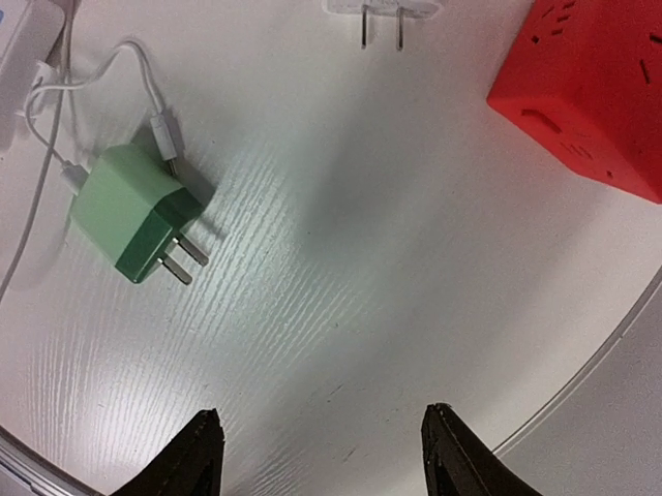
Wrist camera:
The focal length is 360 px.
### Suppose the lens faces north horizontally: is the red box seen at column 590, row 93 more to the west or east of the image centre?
east

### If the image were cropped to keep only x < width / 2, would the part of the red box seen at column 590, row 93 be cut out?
yes

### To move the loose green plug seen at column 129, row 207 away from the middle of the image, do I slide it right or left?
left

